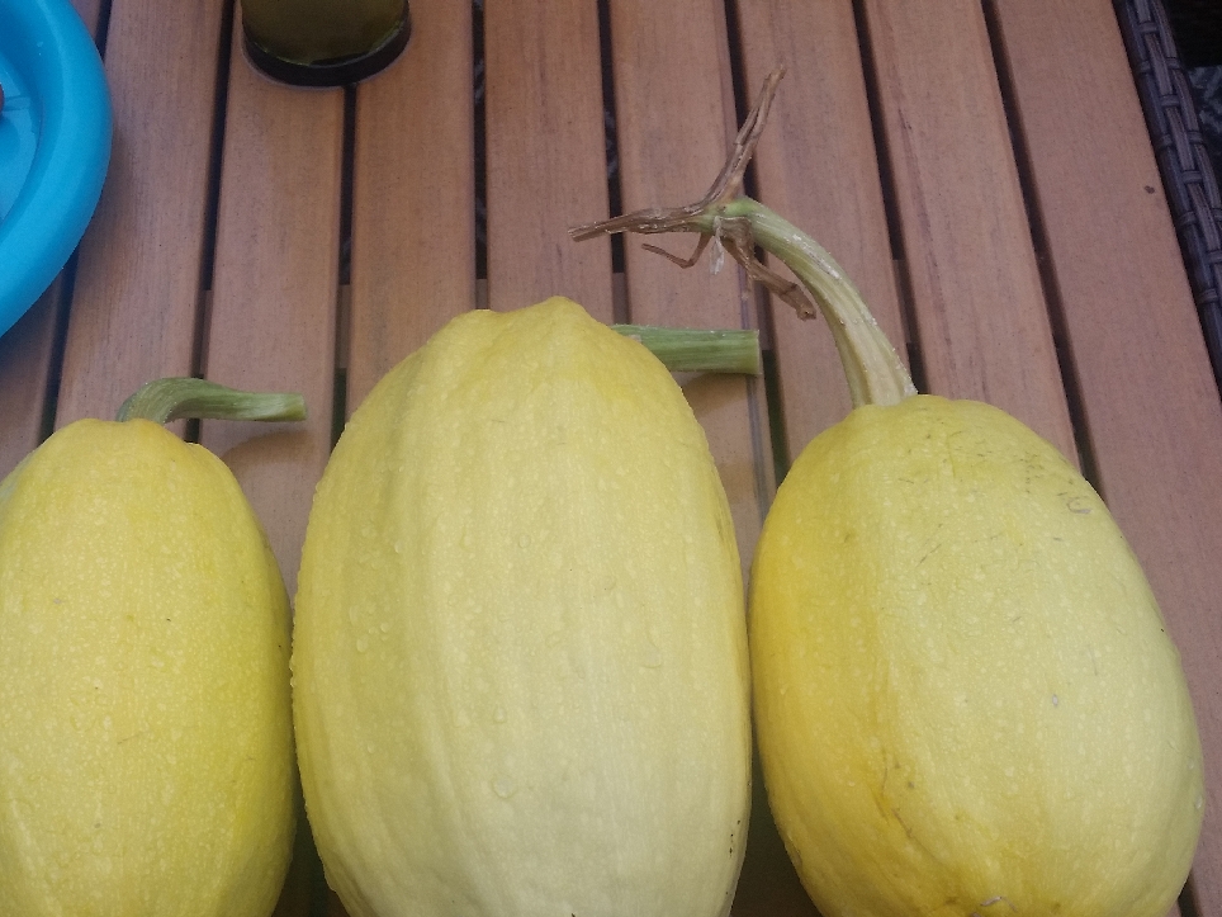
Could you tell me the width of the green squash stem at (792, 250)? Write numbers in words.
two centimetres
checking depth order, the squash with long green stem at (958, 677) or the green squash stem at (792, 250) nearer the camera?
the squash with long green stem
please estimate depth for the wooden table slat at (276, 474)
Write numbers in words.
sixty-seven centimetres
